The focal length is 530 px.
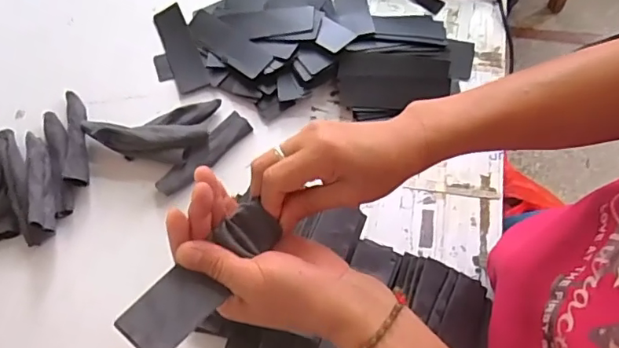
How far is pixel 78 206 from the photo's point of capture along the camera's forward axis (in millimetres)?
692

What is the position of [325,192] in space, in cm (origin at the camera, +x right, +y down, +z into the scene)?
(1.1, 1.3, 38.1)

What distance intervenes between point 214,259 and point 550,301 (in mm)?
239

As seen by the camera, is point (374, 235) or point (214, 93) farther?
point (214, 93)

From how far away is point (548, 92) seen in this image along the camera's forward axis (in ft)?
1.278

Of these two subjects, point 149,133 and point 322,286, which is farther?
point 149,133

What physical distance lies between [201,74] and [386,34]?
0.902 feet

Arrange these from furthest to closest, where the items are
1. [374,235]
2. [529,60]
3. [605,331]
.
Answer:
[529,60] → [374,235] → [605,331]

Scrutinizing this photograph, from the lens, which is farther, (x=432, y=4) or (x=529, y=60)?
(x=529, y=60)

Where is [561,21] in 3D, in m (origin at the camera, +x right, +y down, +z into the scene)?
(0.807, -0.488, 1.723)

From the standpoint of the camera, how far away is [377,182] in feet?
1.274

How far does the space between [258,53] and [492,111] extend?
44.2cm

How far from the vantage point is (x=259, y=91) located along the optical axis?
0.750 meters

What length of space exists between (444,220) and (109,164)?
1.517 ft

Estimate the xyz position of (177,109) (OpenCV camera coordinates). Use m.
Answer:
(-0.186, -0.091, 0.740)

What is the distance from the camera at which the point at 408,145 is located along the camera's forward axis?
1.257 ft

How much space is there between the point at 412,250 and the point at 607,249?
0.333m

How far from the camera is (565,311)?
35.1cm

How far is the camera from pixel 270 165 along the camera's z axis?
380mm

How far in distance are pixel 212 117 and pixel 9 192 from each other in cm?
27.9

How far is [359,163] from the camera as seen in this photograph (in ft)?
1.217

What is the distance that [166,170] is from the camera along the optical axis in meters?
0.712

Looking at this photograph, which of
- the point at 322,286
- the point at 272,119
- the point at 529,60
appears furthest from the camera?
the point at 529,60
